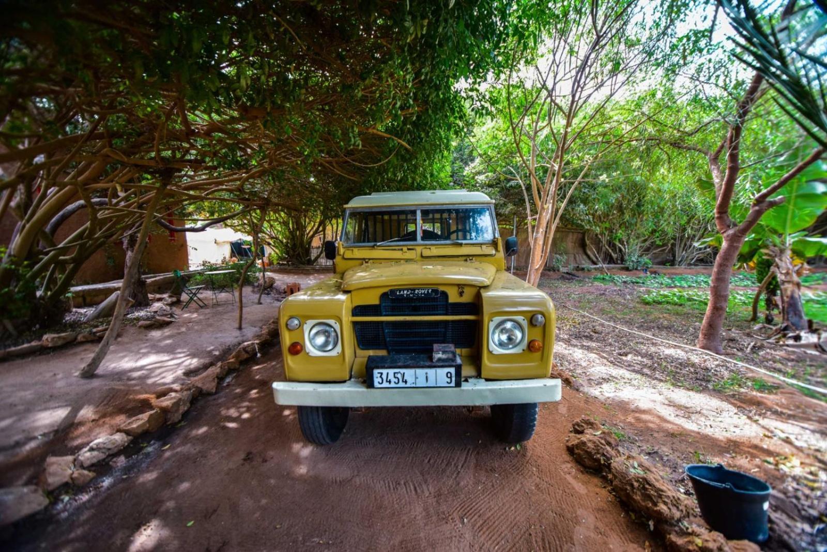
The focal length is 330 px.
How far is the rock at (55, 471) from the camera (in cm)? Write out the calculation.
Opposite edges: (51, 456), (51, 491)
Real size ≈ 26.2 cm
Apparent size = 491 - 456 = 35 px
Depth = focal length · real size / apparent size = 330 · 26.2 / 35 = 247.0 cm
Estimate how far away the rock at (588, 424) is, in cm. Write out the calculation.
Opposite edges: (570, 430), (601, 425)
Real size ≈ 28.3 cm
Apparent size = √((601 - 570)² + (430 - 425)²) = 31 px
Depth = focal length · real size / apparent size = 330 · 28.3 / 31 = 301.3 cm
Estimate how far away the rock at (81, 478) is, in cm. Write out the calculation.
Opposite edges: (70, 476), (95, 476)
Real size ≈ 18.6 cm
Apparent size = 95 - 70 = 25 px
Depth = focal length · real size / apparent size = 330 · 18.6 / 25 = 245.5 cm
